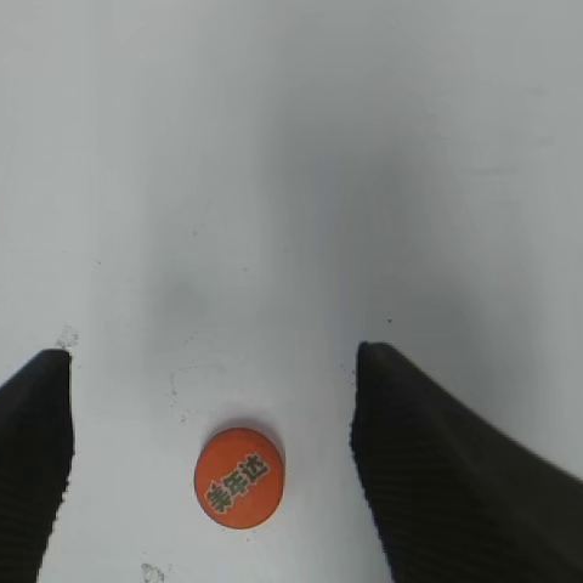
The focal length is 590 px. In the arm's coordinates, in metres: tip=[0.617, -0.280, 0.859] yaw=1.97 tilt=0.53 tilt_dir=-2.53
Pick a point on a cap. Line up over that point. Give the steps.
Cap: pixel (241, 475)
Going straight down, the gripper lands at: (237, 368)
Gap right in the picture ≈ 0.002 m
Gap up in the picture ≈ -0.029 m
Picture right, in the arm's axes = (cos(yaw), sin(yaw)) = (cos(1.97), sin(1.97)) = (-0.389, 0.921)
Picture up, in the arm's axes = (-sin(yaw), cos(yaw)) = (-0.921, -0.389)
Move = gap right · picture right + gap up · picture up = 0.002 · (-0.389, 0.921) + (-0.029) · (-0.921, -0.389) = (0.026, 0.013) m
Goal = tip + move = (0.617, -0.280) + (0.026, 0.013) = (0.643, -0.267) m
Length of the move = √(0.026² + 0.013²) = 0.029 m
Lined up already (within 0.02 m)? 0.029 ≥ 0.02, so no
